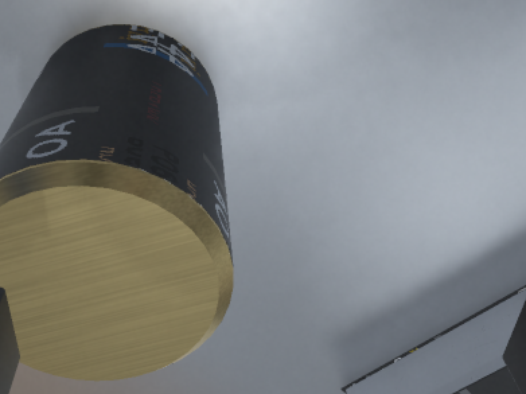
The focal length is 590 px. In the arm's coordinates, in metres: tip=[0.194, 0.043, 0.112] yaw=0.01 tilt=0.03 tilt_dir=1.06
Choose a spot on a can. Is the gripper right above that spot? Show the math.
Can: at (105, 210)
Where the gripper would land: (224, 51)
Error right in the picture ~ -0.034 m
Error up in the picture ~ 0.001 m
Picture right, in the arm's axes = (cos(yaw), sin(yaw)) = (cos(0.01), sin(0.01)) = (1.000, 0.010)
Picture up, in the arm's axes = (-sin(yaw), cos(yaw)) = (-0.010, 1.000)
Move = error right * picture right + error up * picture up = -0.034 * (1.000, 0.010) + 0.001 * (-0.010, 1.000) = (-0.034, 0.001) m
Goal = tip + move = (0.194, 0.043) + (-0.034, 0.001) = (0.160, 0.044) m
Distance to move = sqrt((-0.034)**2 + 0.001**2) = 0.034 m
Lined up (within 0.02 m)? 0.034 >= 0.02, so no
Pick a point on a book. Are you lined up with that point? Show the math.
Book: at (470, 391)
Where the gripper would land: (224, 51)
Error right in the picture ~ 0.122 m
Error up in the picture ~ -0.160 m
Picture right, in the arm's axes = (cos(yaw), sin(yaw)) = (cos(0.01), sin(0.01)) = (1.000, 0.010)
Picture up, in the arm's axes = (-sin(yaw), cos(yaw)) = (-0.010, 1.000)
Move = error right * picture right + error up * picture up = 0.122 * (1.000, 0.010) + (-0.160) * (-0.010, 1.000) = (0.124, -0.159) m
Goal = tip + move = (0.194, 0.043) + (0.124, -0.159) = (0.318, -0.116) m
Distance to move = sqrt(0.124**2 + (-0.159)**2) = 0.202 m
Lined up (within 0.02 m)? 0.202 >= 0.02, so no
